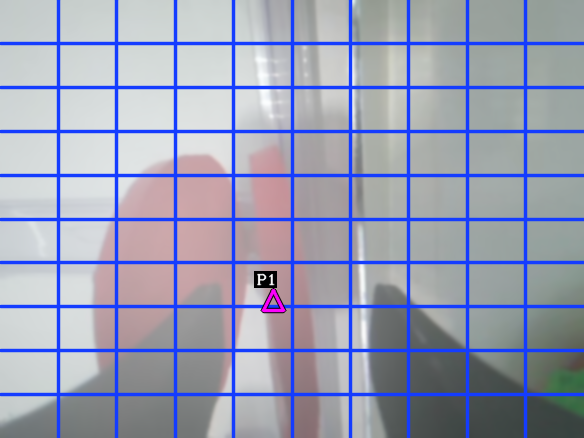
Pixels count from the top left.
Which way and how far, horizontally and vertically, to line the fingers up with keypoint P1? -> About 0.6 cm left and 1.3 cm up.
